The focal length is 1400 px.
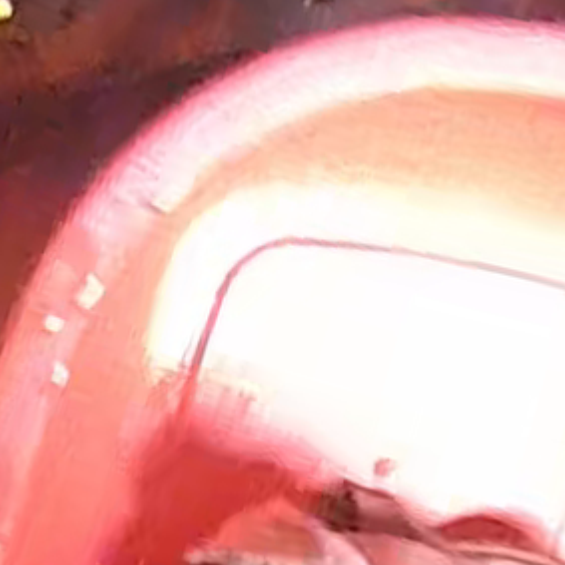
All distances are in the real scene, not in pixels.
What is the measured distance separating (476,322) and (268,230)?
127 mm

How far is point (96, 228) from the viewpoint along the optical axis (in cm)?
23.6

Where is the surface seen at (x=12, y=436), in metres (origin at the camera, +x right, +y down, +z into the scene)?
(-0.047, 0.027, 0.242)

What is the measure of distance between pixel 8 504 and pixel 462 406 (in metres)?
0.244

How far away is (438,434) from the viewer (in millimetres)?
467

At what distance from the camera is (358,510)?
0.384m

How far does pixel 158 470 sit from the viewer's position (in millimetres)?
367

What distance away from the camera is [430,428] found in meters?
0.467

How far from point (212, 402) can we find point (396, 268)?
0.120 m

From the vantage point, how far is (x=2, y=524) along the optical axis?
246 millimetres

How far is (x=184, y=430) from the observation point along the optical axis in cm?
36.7

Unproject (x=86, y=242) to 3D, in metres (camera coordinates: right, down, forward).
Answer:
(-0.033, -0.007, 0.236)

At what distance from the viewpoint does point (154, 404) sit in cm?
36.2

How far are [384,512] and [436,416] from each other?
0.087 m

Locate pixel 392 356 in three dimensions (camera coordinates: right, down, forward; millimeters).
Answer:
(37, 25, 467)

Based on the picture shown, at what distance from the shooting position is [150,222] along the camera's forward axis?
0.791ft
